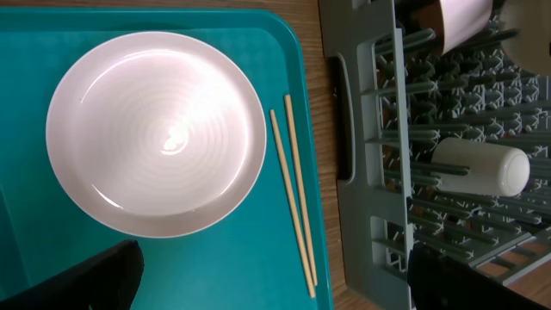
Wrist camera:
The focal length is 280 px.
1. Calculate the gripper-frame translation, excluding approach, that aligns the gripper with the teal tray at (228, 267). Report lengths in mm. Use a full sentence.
Move the gripper 52 millimetres to the left and 172 millimetres down.
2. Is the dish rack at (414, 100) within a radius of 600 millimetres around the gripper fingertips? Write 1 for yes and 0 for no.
1
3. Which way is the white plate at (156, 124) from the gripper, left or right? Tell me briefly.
Left, no doubt.
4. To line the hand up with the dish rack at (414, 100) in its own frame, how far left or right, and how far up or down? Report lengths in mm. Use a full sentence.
It's 192 millimetres to the right and 29 millimetres down in the gripper's frame.
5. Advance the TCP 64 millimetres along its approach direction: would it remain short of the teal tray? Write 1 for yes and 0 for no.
1
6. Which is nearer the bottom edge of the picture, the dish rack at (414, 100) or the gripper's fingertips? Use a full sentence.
The gripper's fingertips are closer to the bottom edge than the dish rack at (414, 100).
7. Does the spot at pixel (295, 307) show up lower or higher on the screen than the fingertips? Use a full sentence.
The spot at pixel (295, 307) is lower in the photo.
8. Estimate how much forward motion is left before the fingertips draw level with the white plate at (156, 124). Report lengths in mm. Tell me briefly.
175 millimetres along the approach axis.
